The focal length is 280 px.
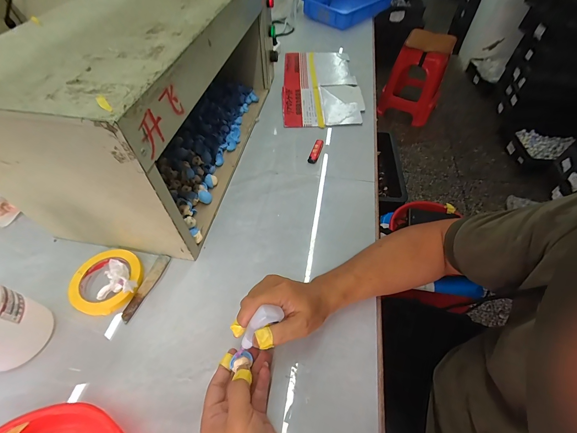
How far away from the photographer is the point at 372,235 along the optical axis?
0.529 meters

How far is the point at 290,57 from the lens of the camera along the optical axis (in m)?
0.914

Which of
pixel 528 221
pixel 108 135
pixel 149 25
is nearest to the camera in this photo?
pixel 108 135

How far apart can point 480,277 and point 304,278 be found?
25.3 cm

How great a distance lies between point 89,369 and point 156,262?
0.561 ft

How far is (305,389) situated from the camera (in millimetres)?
369

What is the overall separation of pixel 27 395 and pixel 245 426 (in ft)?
1.066

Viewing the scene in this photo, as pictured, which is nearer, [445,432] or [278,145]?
[445,432]

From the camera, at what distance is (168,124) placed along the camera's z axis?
35.2cm

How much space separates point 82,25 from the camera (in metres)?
0.410

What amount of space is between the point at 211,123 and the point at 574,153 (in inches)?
64.69

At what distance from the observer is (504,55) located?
1.973m

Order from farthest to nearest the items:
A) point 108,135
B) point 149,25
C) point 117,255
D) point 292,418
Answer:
point 117,255 > point 149,25 > point 292,418 > point 108,135

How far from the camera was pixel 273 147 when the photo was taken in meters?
0.667

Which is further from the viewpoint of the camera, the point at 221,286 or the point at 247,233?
the point at 247,233

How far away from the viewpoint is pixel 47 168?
352 mm

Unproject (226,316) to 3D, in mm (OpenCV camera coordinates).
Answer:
(-97, 156, 431)

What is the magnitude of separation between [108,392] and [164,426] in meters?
0.093

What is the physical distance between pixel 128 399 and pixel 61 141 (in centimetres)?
33.3

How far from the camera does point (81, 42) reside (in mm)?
373

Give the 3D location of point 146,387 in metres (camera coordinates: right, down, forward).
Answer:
(-0.192, 0.232, 0.373)

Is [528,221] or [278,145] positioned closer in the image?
[528,221]

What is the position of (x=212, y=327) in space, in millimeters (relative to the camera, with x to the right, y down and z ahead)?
(-115, 169, 418)
